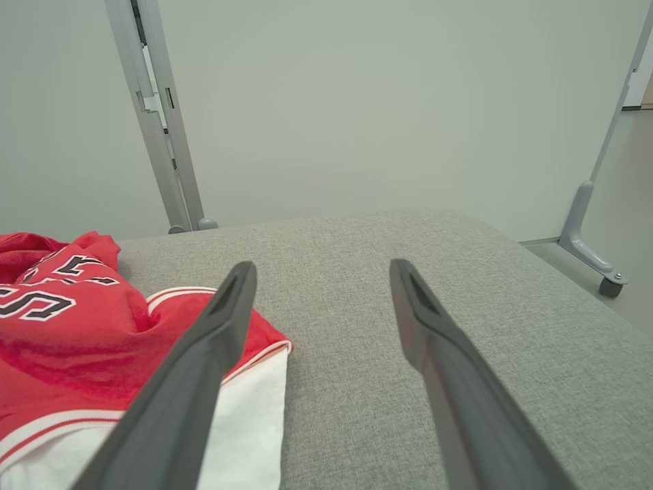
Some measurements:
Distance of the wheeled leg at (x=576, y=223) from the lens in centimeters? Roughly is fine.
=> 90
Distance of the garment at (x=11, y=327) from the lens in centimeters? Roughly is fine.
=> 18
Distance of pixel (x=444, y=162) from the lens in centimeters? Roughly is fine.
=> 76
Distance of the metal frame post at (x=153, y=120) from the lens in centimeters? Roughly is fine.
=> 60
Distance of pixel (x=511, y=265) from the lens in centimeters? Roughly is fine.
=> 34
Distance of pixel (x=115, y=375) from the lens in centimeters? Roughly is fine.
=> 18
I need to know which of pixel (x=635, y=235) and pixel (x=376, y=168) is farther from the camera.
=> pixel (x=635, y=235)
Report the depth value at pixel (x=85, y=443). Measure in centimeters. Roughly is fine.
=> 15
